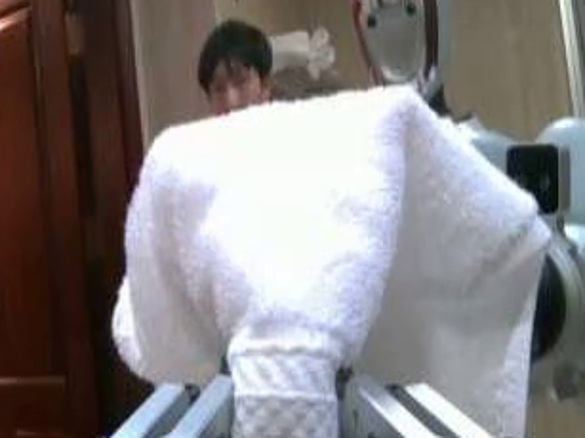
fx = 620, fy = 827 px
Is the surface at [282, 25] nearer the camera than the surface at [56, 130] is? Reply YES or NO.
NO.
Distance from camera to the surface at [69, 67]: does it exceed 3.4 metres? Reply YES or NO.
NO.
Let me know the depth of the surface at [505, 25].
Roughly 2.67 metres.
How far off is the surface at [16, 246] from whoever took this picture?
Roughly 2.06 metres.
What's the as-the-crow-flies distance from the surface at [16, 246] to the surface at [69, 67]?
Roughly 0.50 metres.
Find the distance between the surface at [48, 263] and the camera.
Roughly 2.01 metres.
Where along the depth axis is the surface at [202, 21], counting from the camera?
Roughly 1.96 metres.
